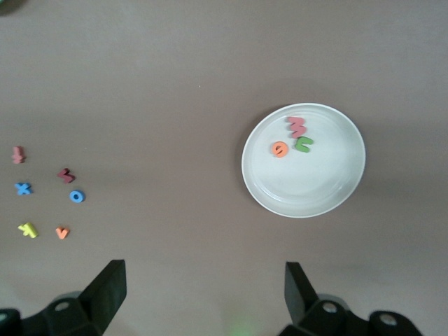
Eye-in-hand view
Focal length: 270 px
The remaining forward travel before the fingers are even with the pale round plate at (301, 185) is 0.312 m.
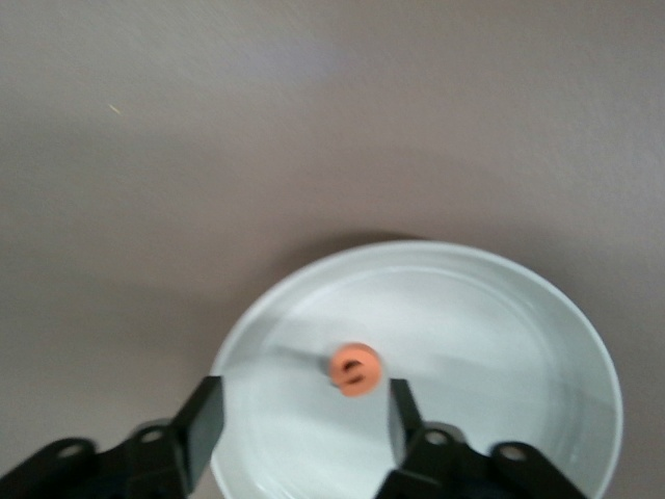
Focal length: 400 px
The remaining forward travel before the fingers are even with the pale round plate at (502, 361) is 0.037 m.
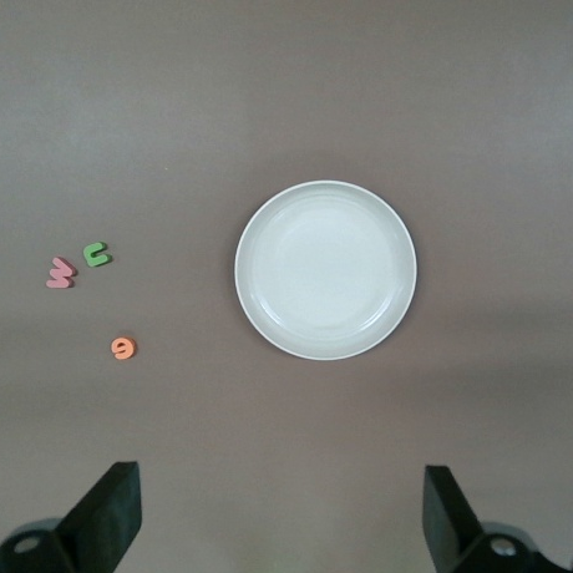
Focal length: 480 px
The remaining forward travel before the fingers are even with the pale round plate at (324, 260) is 0.389 m.
